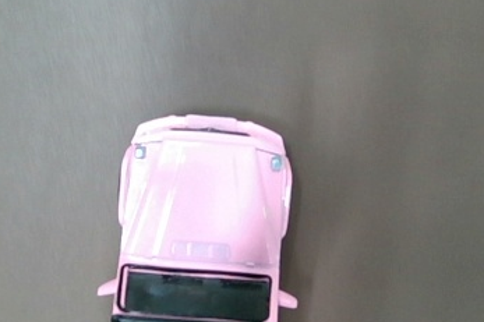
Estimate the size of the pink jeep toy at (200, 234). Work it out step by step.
True size ≈ 5.7 cm
Endpoints: (196, 318), (208, 116)
Size in pixels = √((208 - 196)² + (318 - 116)²) = 202 px
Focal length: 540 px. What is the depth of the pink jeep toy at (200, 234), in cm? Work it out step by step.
Depth = focal length · true size / size in pixels = 540 · 5.7 / 202 = 15.2 cm
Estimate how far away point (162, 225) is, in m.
0.144
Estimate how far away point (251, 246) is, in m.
0.145
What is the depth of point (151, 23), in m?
0.177
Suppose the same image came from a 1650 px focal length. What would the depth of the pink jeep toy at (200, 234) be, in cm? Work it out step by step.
Depth = focal length · true size / size in pixels = 1650 · 5.7 / 202 = 46.6 cm
